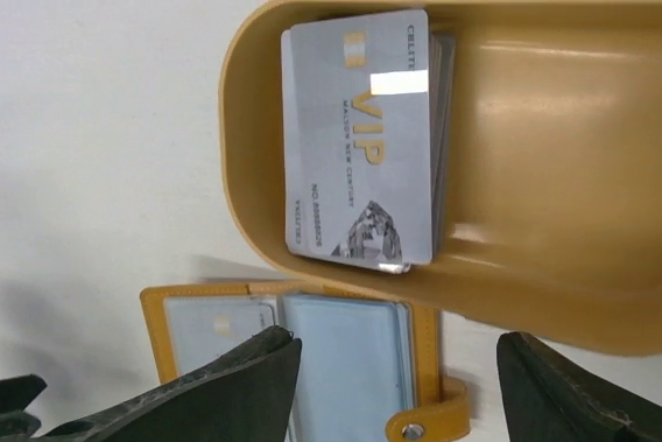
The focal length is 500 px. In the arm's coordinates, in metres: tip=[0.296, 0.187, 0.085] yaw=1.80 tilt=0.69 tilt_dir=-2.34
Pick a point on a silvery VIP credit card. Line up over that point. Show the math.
Silvery VIP credit card: pixel (354, 58)
Spot straight below the gripper: (443, 296)
Gap right in the image ≈ -0.035 m
Gap up in the image ≈ 0.082 m
Image right, in the arm's axes = (cos(yaw), sin(yaw)) = (cos(1.80), sin(1.80)) = (-0.227, 0.974)
Image up, in the arm's axes = (-sin(yaw), cos(yaw)) = (-0.974, -0.227)
Move = gap right × image right + gap up × image up = -0.035 × (-0.227, 0.974) + 0.082 × (-0.974, -0.227) = (-0.072, -0.053) m
Target = tip + move = (0.296, 0.187) + (-0.072, -0.053) = (0.224, 0.134) m
Distance to move = √((-0.072)² + (-0.053)²) = 0.089 m
Lined up already (within 0.02 m)? 0.089 ≥ 0.02, so no
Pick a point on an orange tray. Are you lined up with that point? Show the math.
Orange tray: pixel (632, 125)
Spot straight below the gripper: (443, 296)
Gap right in the image ≈ 0.056 m
Gap up in the image ≈ 0.062 m
Image right, in the arm's axes = (cos(yaw), sin(yaw)) = (cos(1.80), sin(1.80)) = (-0.227, 0.974)
Image up, in the arm's axes = (-sin(yaw), cos(yaw)) = (-0.974, -0.227)
Move = gap right × image right + gap up × image up = 0.056 × (-0.227, 0.974) + 0.062 × (-0.974, -0.227) = (-0.073, 0.040) m
Target = tip + move = (0.296, 0.187) + (-0.073, 0.040) = (0.223, 0.227) m
Distance to move = √((-0.073)² + 0.040²) = 0.083 m
Lined up (within 0.02 m)? 0.083 ≥ 0.02, so no
